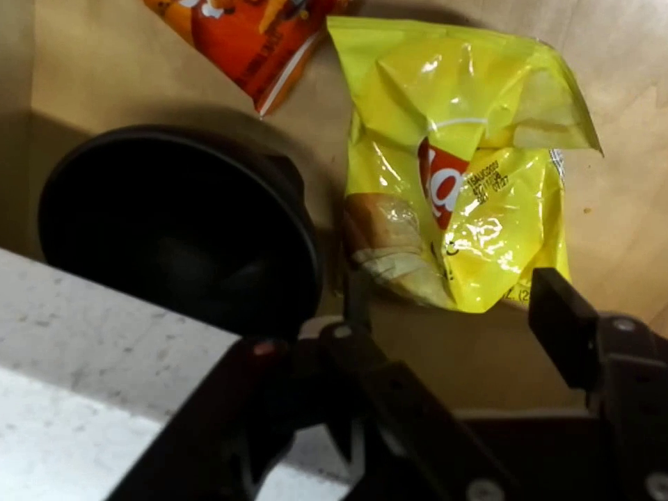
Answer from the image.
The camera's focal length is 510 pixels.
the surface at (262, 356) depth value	11.4 centimeters
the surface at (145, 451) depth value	8.9 centimeters
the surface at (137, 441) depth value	12.7 centimeters
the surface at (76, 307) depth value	13.4 centimeters
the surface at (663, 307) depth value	28.3 centimeters
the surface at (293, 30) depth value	19.3 centimeters
